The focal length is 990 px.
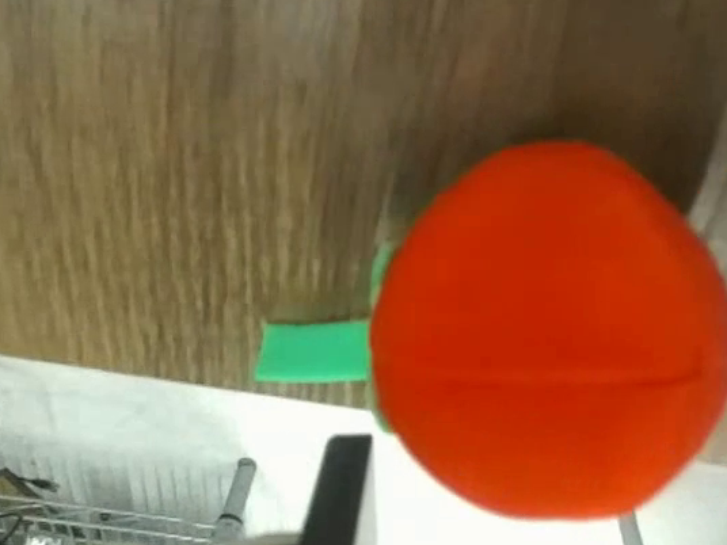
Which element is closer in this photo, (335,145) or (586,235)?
(586,235)

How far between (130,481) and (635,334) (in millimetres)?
1268

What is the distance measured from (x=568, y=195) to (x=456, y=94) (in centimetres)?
3.2

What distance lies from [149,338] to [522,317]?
0.298 feet

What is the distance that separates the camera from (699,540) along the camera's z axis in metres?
1.201

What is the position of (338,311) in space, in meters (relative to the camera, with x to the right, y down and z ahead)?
(-0.004, 0.007, 0.174)

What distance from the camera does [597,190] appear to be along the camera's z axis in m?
0.120

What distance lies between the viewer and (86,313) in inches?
7.23

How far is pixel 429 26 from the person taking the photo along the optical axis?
0.140m

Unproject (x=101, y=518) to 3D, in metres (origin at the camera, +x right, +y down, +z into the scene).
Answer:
(-0.347, 0.330, 1.352)

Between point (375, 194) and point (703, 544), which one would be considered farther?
point (703, 544)

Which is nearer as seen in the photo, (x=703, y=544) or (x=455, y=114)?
(x=455, y=114)

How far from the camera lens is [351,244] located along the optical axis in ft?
0.540

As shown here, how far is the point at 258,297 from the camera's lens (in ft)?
0.573

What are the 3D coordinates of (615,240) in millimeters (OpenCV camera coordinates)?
(29, -4, 114)

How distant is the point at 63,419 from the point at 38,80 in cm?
116.4

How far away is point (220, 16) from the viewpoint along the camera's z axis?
145 millimetres

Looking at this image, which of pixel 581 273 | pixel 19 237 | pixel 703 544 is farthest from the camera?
pixel 703 544

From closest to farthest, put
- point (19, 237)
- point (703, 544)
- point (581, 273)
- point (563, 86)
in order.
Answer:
1. point (581, 273)
2. point (563, 86)
3. point (19, 237)
4. point (703, 544)

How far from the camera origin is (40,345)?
0.623ft

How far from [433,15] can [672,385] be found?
6.1 centimetres

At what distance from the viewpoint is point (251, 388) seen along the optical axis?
0.189m

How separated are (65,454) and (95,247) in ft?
3.907
